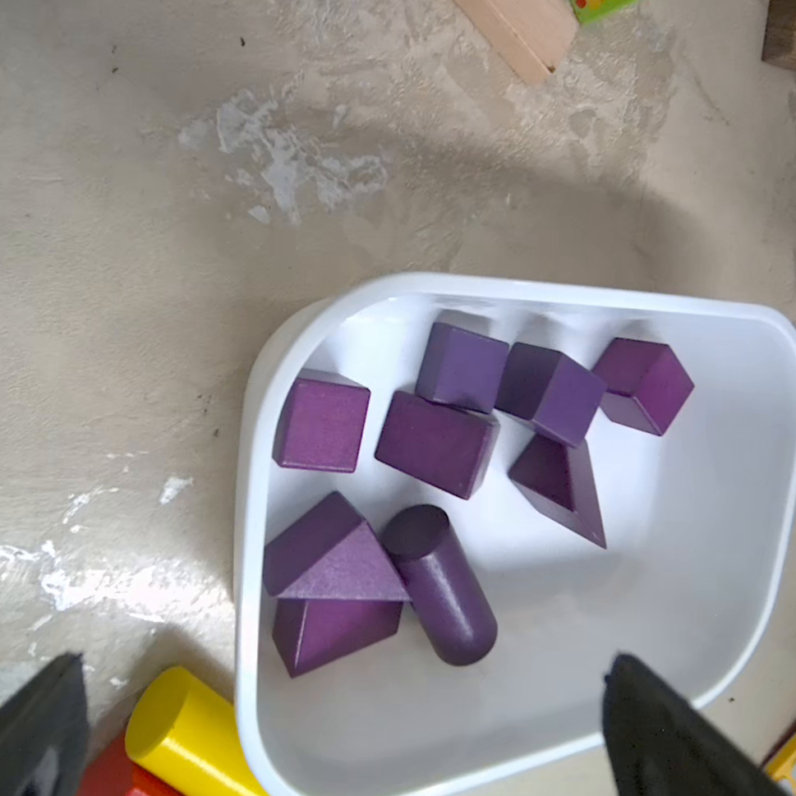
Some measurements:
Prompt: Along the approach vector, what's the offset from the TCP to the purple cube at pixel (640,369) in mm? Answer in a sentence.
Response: The axial distance from the jaws to the purple cube at pixel (640,369) is 157 millimetres.

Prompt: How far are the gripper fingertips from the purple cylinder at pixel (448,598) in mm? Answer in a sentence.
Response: The purple cylinder at pixel (448,598) sits 134 millimetres from the gripper's fingertips.

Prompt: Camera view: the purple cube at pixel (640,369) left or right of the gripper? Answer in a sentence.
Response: In the photo, the purple cube at pixel (640,369) is found to the right of the gripper.

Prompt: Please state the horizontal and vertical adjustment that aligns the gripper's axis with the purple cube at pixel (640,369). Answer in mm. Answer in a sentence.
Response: The sideways and vertical offset from the gripper's axis to the purple cube at pixel (640,369) is 131 millimetres right and 24 millimetres down.

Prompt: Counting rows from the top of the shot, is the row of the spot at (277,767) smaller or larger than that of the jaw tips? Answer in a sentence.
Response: The row number is larger for the spot at (277,767).

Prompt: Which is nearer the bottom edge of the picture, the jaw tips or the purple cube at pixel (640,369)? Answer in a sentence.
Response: The jaw tips are closer to the bottom edge than the purple cube at pixel (640,369).

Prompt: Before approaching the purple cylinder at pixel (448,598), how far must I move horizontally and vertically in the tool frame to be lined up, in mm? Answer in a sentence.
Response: To line the gripper up with the purple cylinder at pixel (448,598) in its own frame, it should move 40 millimetres right and 87 millimetres down.

